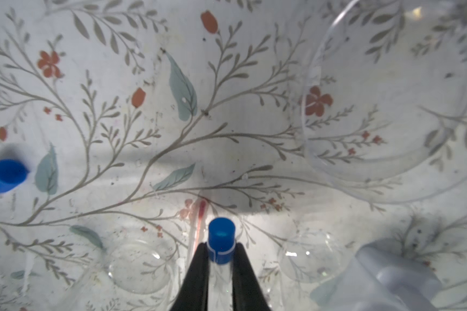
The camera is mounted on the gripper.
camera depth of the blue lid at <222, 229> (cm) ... 8
